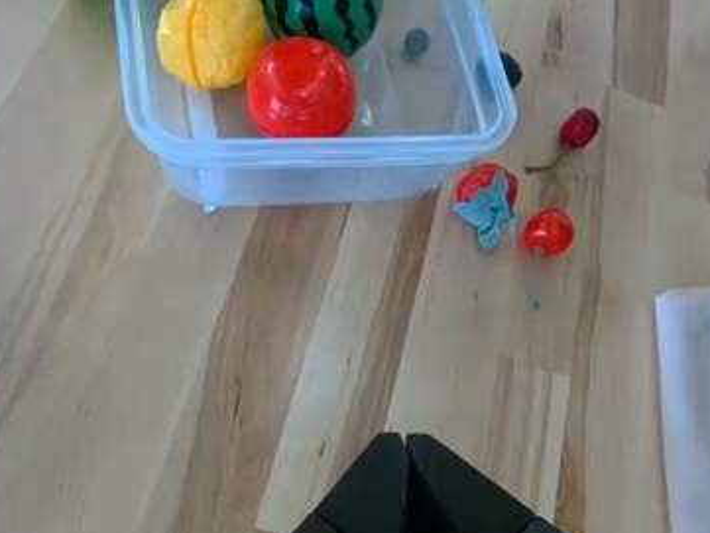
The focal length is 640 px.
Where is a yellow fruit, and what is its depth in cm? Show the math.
Location: (215, 28)
Edges: (158, 42), (266, 42)
Size in pixels = 266 - 158 = 108 px
Actual size: about 5.2 cm
Distance = focal length * actual size / size in pixels = 640 * 5.2 / 108 = 30.8 cm
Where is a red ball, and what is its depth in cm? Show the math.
Location: (301, 83)
Edges: (246, 87), (355, 87)
Size in pixels = 355 - 246 = 109 px
Actual size: about 5.3 cm
Distance = focal length * actual size / size in pixels = 640 * 5.3 / 109 = 31.1 cm
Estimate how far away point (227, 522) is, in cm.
26.0
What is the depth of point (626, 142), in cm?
38.9
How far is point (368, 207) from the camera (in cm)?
32.9
